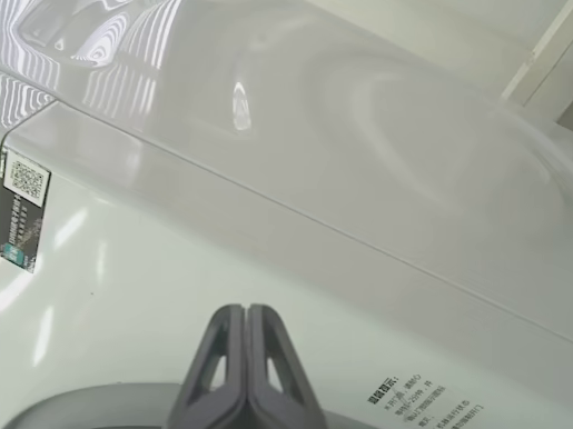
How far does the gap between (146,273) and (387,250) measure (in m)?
0.12

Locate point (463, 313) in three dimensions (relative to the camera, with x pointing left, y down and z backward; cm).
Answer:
(-8.3, 4.8, -26.4)

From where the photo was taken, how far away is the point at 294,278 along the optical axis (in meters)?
0.24

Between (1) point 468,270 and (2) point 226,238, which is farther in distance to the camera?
(1) point 468,270

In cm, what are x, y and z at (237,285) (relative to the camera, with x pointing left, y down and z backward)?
(2.2, 3.2, -24.3)

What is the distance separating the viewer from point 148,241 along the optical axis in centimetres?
24.3

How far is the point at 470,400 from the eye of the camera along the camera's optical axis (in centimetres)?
24.9

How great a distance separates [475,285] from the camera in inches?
11.24

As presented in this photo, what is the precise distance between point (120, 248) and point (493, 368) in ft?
0.57

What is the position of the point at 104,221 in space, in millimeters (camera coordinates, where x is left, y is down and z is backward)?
(83, 3, -241)

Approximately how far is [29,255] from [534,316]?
10.11 inches

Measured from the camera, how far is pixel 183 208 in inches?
9.63

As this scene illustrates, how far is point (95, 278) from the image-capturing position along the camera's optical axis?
0.26 metres

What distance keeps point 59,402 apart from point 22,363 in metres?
0.03

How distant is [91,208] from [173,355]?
8.8 cm

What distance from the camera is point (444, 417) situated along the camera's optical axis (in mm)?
256

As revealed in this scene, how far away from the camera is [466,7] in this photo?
1.10m

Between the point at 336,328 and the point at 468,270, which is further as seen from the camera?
the point at 468,270

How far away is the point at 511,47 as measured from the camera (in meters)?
1.11

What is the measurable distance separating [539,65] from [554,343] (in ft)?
3.14
